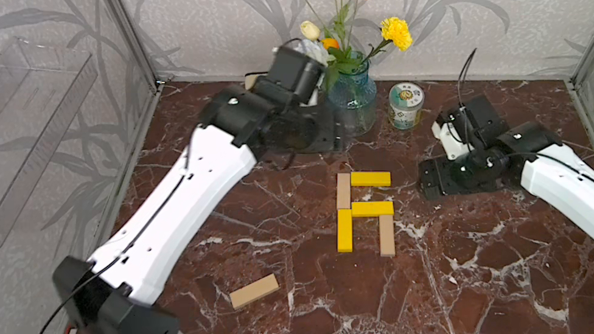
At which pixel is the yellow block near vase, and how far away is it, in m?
(356, 179), 1.032 m
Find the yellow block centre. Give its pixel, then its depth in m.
(361, 208), 0.977 m
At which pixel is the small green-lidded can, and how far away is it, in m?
(406, 98), 1.079 m
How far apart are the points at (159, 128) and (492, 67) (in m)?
0.914
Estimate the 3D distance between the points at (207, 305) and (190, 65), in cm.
65.8
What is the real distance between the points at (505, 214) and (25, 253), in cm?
93.7
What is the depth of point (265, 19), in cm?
112.8
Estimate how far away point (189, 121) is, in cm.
115.2
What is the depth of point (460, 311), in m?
0.851
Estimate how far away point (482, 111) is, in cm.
66.1
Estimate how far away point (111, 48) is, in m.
1.083
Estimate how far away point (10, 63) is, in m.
0.758
